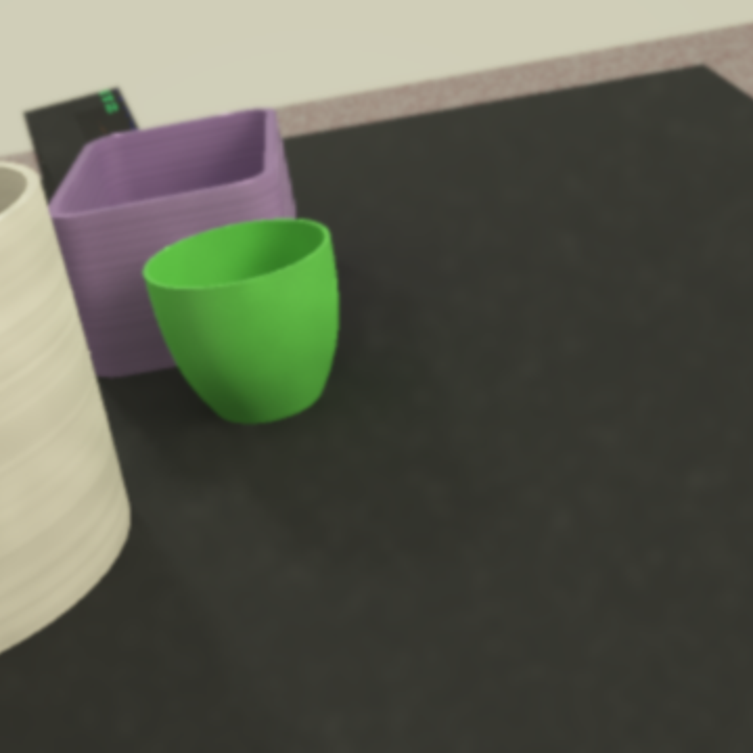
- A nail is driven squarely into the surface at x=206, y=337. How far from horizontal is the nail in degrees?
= 5
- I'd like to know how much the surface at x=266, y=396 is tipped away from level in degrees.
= 67
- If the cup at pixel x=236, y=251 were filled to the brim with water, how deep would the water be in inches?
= 1.4
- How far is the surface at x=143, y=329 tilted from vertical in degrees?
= 0
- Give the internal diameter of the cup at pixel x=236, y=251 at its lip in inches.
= 1.8
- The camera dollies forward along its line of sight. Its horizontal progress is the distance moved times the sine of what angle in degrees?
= 65
